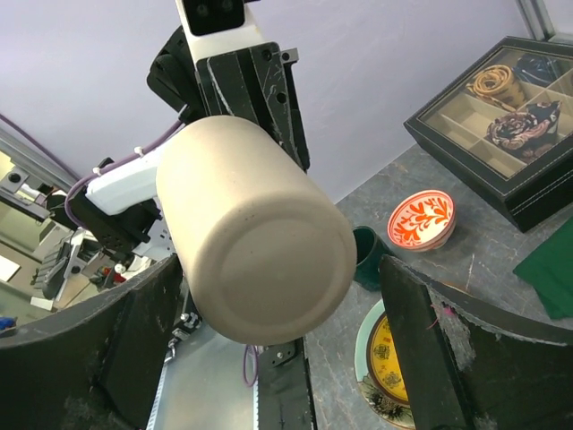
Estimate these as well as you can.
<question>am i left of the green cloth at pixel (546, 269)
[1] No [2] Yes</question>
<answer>[2]</answer>
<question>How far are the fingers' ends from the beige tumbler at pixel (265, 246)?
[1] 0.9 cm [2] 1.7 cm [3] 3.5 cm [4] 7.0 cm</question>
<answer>[3]</answer>
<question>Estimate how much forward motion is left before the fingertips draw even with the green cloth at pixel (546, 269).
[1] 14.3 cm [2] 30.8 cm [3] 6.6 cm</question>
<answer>[1]</answer>
